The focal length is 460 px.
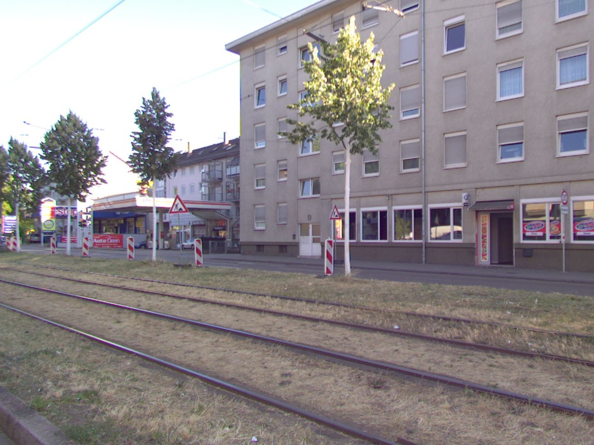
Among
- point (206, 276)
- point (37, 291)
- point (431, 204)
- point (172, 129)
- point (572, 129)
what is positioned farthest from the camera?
point (431, 204)

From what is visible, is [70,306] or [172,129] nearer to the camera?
[70,306]

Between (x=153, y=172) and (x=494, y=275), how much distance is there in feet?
46.7

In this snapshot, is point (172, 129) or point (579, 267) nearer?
point (579, 267)

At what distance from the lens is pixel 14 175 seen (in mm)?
33463

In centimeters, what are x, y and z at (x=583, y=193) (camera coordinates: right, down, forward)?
(1135, -112, 1727)

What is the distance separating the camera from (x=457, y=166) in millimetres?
21165

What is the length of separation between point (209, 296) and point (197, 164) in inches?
2233

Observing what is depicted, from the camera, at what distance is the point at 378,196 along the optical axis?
79.7ft

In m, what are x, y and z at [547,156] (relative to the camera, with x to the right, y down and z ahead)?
(10.42, -2.65, 18.21)

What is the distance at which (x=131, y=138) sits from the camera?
2040cm

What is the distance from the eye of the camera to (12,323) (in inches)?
307

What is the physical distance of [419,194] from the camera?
22590 mm

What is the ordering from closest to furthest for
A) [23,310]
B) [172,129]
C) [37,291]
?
[23,310] < [37,291] < [172,129]

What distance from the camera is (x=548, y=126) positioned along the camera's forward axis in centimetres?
1820

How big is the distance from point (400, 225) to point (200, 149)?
173 ft

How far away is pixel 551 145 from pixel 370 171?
437 inches

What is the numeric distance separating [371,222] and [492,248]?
935 centimetres

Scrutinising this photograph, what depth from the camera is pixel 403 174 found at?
23.2m

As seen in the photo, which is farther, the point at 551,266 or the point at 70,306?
the point at 551,266

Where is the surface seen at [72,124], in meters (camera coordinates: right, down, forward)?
(-12.88, -5.52, 27.87)

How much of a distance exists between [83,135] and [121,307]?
21675 millimetres

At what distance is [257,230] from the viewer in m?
31.5
